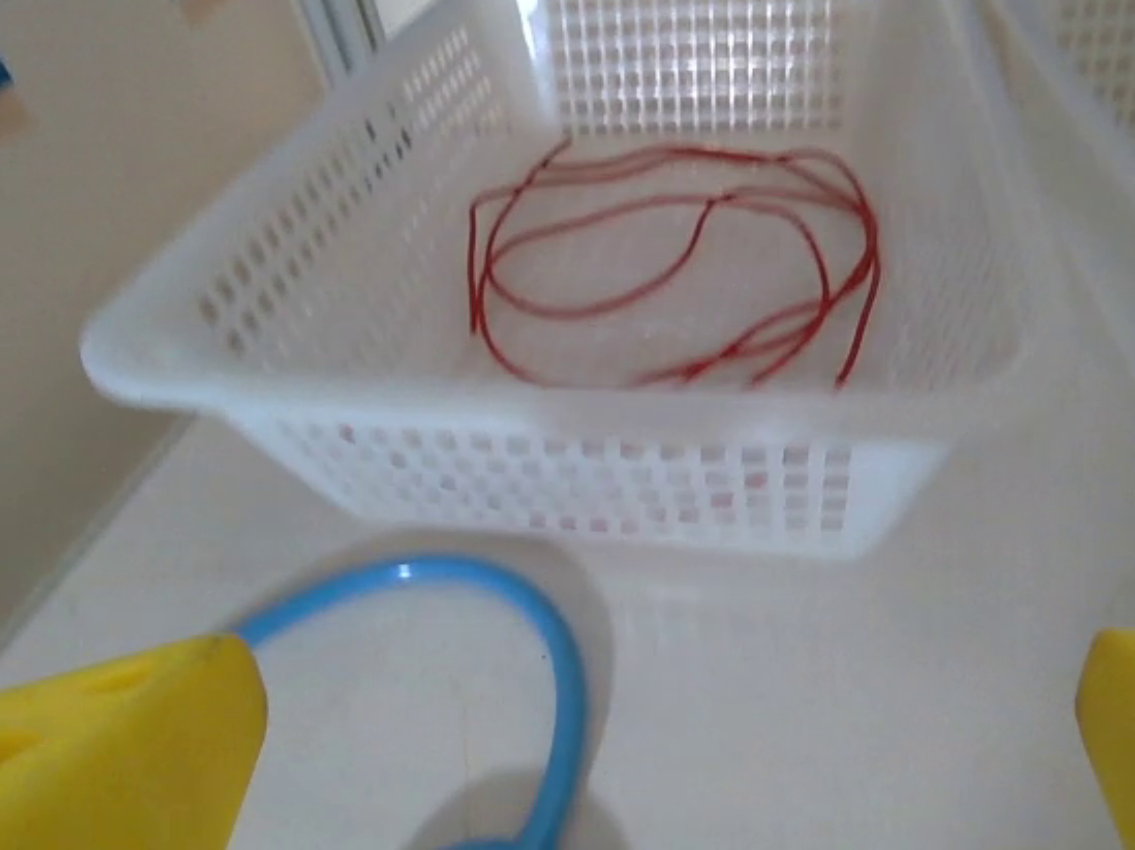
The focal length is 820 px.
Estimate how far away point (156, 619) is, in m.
0.28
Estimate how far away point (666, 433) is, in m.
0.17
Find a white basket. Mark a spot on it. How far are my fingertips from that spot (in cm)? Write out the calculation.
Where the fingertips would meet: at (668, 675), depth ≈ 9.4 cm
White basket: at (302, 317), depth ≈ 29.1 cm
Forward = object depth − fingertip depth = 29.1 − 9.4 = 19.7 cm
Right of the fingertips ≈ -12.8 cm
Down from the fingertips ≈ -5.5 cm
Total distance = √(forward² + right² + down²) = √(19.7² + (-12.8)² + (-5.5)²) = 24.1 cm
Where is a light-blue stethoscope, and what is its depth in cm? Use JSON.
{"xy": [348, 582], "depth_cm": 27.5}
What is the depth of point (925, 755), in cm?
21.8
